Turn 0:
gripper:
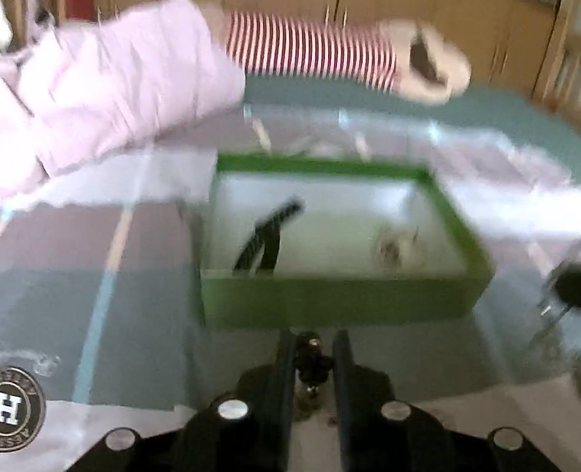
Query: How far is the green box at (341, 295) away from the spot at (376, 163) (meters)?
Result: That's roughly 0.220m.
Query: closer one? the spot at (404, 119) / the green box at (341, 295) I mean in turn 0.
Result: The green box at (341, 295) is nearer.
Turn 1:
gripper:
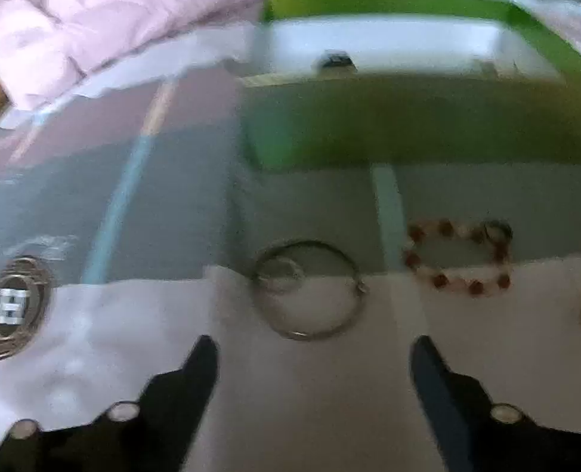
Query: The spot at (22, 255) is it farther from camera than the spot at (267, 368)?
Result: yes
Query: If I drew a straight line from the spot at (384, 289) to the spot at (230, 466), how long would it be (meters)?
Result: Around 0.116m.
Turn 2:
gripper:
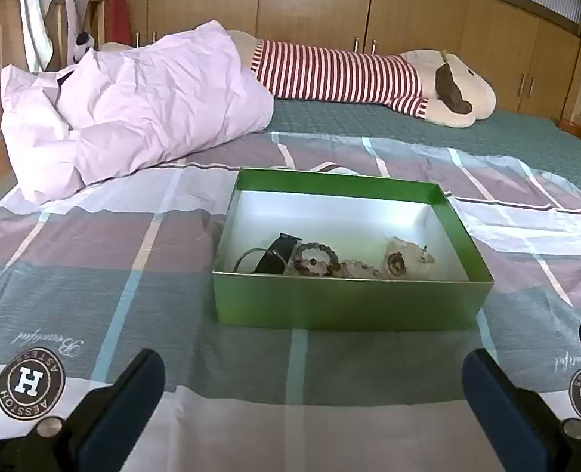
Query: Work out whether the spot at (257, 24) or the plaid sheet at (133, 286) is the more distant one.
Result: That would be the spot at (257, 24).
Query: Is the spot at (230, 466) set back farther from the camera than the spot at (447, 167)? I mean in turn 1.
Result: no
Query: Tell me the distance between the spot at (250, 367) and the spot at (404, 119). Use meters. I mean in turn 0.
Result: I get 0.689m.
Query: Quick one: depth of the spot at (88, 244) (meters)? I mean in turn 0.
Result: Somewhere near 0.383m.
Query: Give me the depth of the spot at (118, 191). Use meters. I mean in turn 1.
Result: Depth: 0.262m.
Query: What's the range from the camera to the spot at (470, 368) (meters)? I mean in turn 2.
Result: 0.099m, roughly.
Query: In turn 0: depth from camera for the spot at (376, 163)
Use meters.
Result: Roughly 0.456m.
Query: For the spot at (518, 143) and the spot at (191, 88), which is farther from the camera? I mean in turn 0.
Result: The spot at (518, 143), by depth.
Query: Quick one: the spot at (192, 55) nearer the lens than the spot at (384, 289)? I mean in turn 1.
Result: no
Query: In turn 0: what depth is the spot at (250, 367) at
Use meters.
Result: Estimated at 0.296m.
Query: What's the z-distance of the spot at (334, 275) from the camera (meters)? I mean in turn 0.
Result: Roughly 0.289m from the viewpoint.
